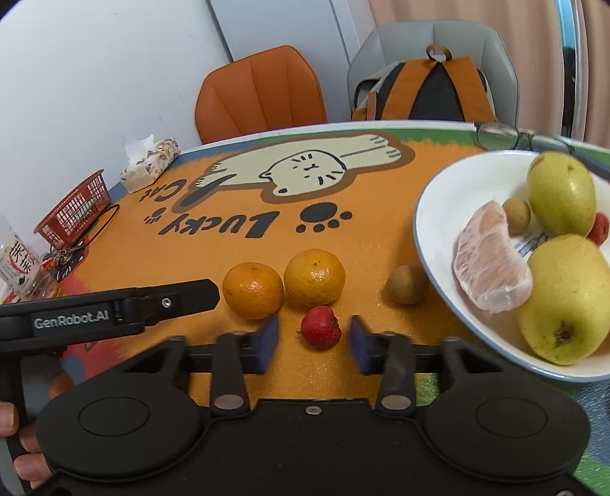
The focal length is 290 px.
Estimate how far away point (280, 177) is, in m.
0.351
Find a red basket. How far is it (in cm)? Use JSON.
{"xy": [74, 209], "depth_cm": 46.9}
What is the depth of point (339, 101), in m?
0.958
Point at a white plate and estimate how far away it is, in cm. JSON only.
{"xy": [426, 214], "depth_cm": 17.9}
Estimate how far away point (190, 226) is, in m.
0.333
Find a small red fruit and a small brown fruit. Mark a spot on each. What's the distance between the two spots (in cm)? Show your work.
Small red fruit: pixel (320, 327), depth ≈ 16.2 cm
Small brown fruit: pixel (406, 283), depth ≈ 16.5 cm
Difference across the image ≈ 5.8 cm
Depth difference = 16.5 − 16.2 = 0.3 cm
Total distance = √(difference across the image² + depth difference²) = √(5.8² + 0.3²) = 5.8 cm
